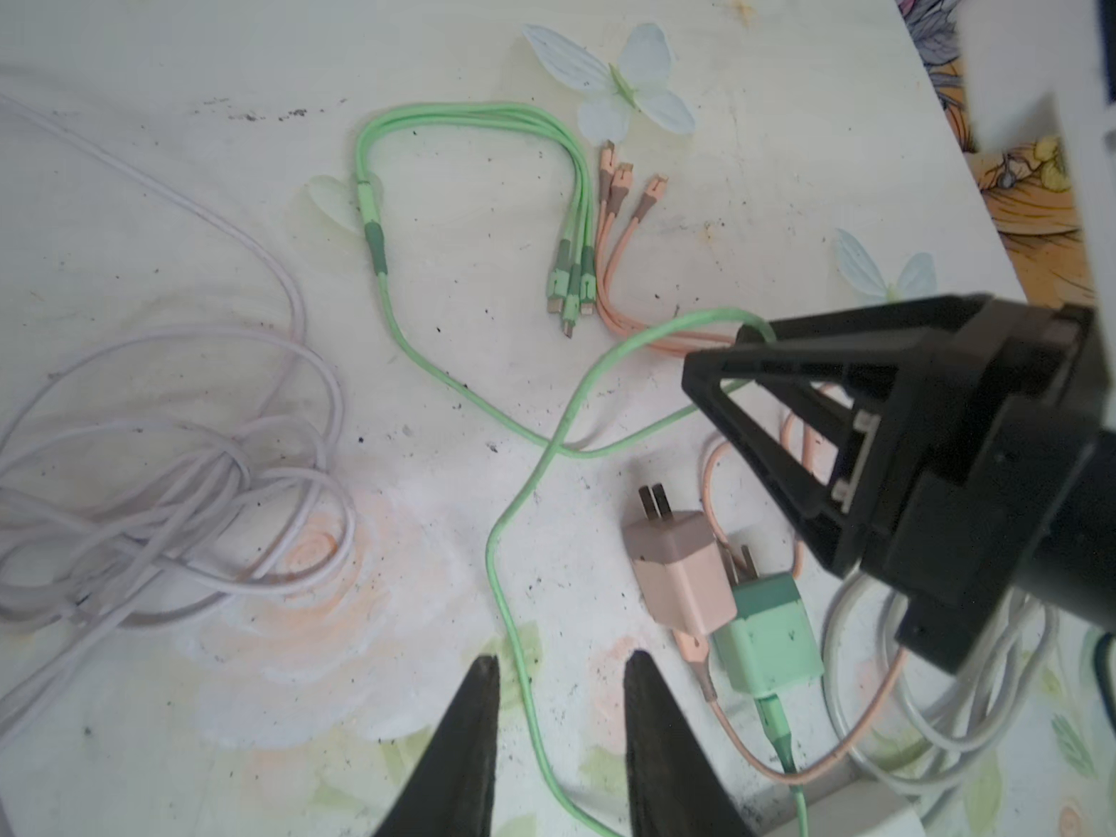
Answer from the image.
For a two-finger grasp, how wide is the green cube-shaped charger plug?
4.7 centimetres
